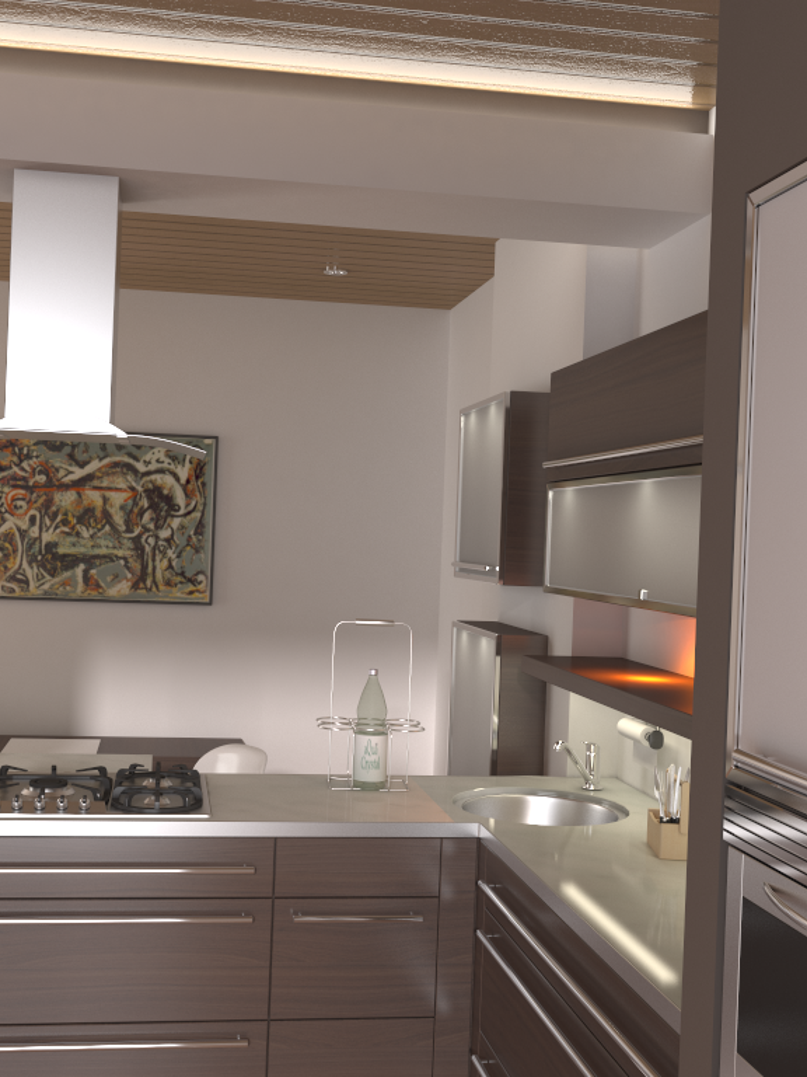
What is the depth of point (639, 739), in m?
3.281
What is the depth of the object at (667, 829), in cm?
278.1
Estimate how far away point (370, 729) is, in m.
3.300
